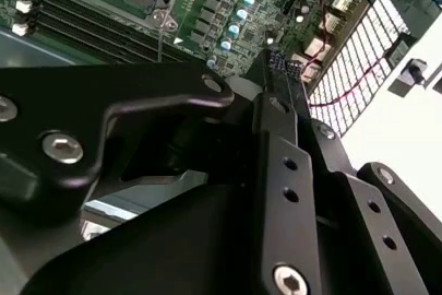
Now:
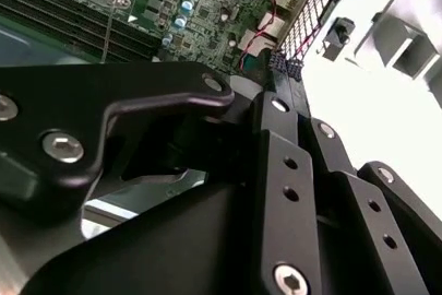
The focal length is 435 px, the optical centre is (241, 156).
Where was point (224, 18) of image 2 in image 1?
[270, 41]
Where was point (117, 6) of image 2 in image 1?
[164, 28]
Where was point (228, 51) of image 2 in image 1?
hidden
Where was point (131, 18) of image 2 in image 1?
[177, 40]
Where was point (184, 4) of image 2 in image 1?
[231, 28]
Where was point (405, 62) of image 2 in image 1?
out of view
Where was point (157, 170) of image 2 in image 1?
on the gripper
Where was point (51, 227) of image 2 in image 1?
on the gripper
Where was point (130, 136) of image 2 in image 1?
on the gripper
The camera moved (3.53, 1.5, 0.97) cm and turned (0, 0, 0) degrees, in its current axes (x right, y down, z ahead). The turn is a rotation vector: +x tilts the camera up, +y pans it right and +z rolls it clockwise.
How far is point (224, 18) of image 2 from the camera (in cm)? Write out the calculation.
In image 1: (270, 41)
Lens distortion: small
With the camera's turn undone = (270, 41) rotated by (0, 0, 0) degrees = (270, 41)
Disparity in x = 270 - 224 = 46 px
Pixels from centre = 270 - 241 = 29 px
Depth = (focal length × move right - pixels from centre × move ahead) / disparity = (435 × 3.53 - 29 × 0.97) / 46 = (1535.55 - 28.13) / 46 = 1507.42 / 46 = 32.8 cm
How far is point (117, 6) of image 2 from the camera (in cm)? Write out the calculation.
In image 1: (164, 28)
Lens distortion: small
With the camera's turn undone = (164, 28) rotated by (0, 0, 0) degrees = (164, 28)
Disparity in x = 164 - 117 = 47 px
Pixels from centre = 164 - 241 = -77 px
Depth = (focal length × move right - pixels from centre × move ahead) / disparity = (435 × 3.53 - (-77) × 0.97) / 47 = (1535.55 - (-74.69)) / 47 = 1610.24 / 47 = 34.3 cm
